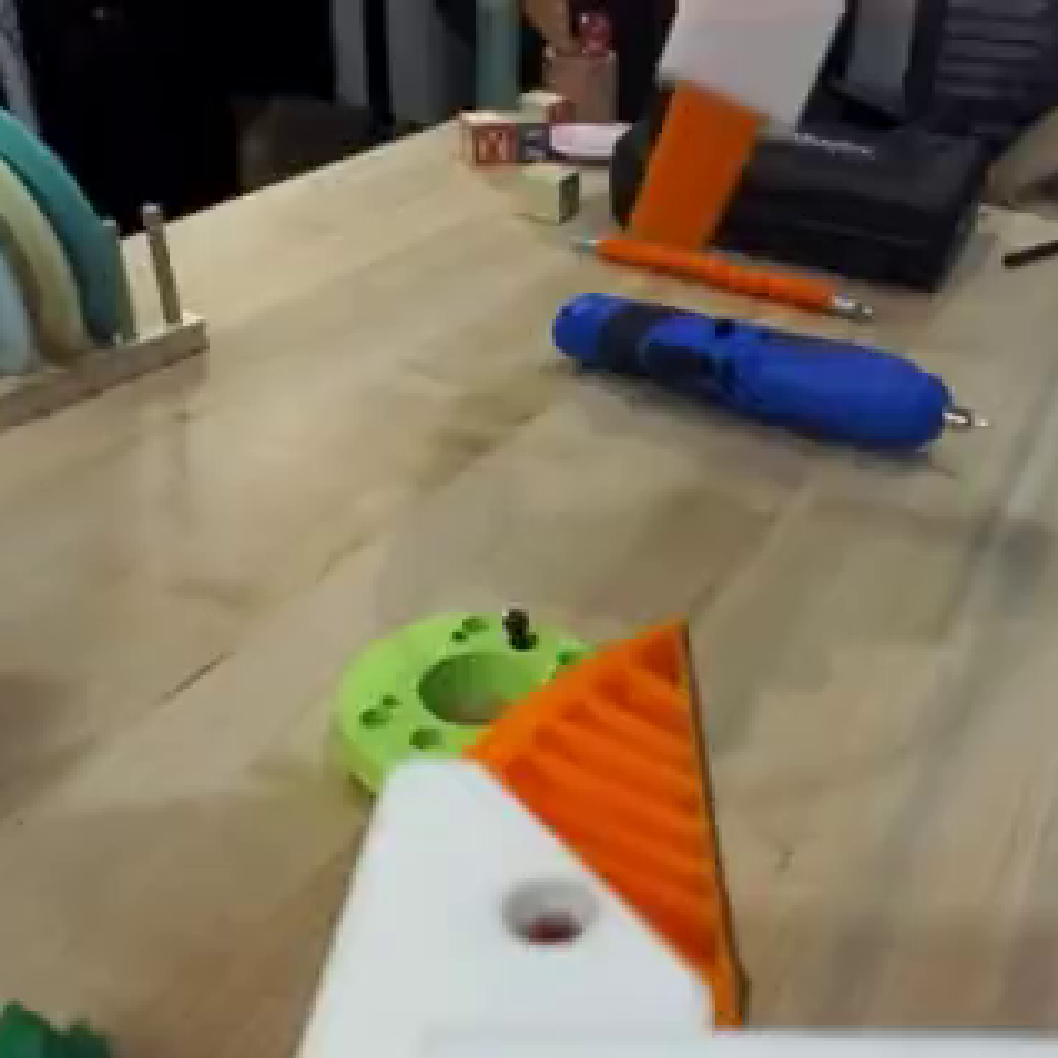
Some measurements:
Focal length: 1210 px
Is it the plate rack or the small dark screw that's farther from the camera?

the plate rack

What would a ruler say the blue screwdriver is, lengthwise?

0.211 m

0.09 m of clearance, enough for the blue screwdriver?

yes

